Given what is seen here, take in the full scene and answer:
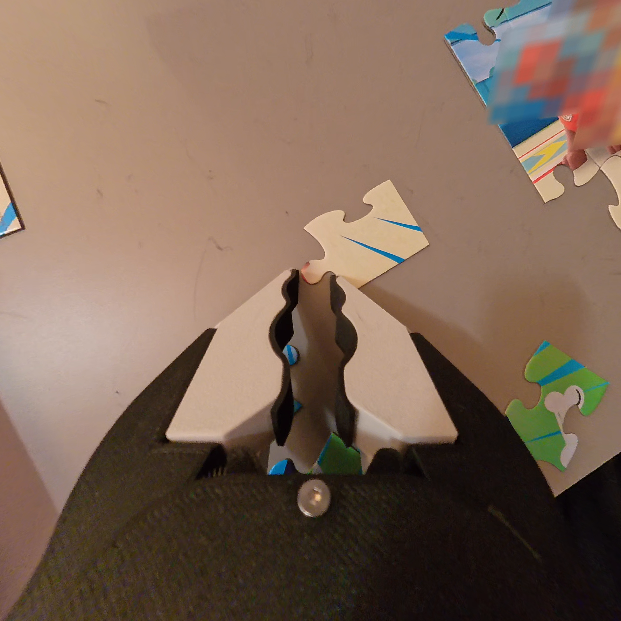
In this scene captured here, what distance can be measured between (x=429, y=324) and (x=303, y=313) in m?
0.07

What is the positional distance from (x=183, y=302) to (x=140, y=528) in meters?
0.12

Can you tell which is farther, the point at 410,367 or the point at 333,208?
the point at 333,208

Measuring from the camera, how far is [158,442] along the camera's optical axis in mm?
64

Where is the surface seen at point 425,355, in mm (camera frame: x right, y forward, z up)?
(36, 85, -14)

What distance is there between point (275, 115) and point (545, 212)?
168 mm

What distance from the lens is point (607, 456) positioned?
15.7 centimetres

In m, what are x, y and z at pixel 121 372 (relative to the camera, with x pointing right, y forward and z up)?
(-0.095, 0.146, -0.031)

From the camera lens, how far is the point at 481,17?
0.549 ft

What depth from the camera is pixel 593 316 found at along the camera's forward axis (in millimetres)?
160

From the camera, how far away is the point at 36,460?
0.14 meters

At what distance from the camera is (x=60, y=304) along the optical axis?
14.6cm

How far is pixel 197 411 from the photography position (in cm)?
7.0

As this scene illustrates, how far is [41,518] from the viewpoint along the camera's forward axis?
5.52 inches

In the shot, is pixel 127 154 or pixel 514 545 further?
pixel 127 154

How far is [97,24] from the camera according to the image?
15.4cm

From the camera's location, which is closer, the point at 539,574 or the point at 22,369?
the point at 539,574

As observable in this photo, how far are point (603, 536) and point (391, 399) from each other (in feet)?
0.68

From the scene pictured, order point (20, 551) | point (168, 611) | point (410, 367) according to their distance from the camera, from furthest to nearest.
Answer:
1. point (20, 551)
2. point (410, 367)
3. point (168, 611)

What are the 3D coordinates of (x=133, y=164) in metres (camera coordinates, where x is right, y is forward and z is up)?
(-0.094, 0.152, 0.078)

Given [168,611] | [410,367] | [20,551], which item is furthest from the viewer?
[20,551]

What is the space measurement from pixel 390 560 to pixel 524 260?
176mm

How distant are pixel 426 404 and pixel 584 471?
165 mm
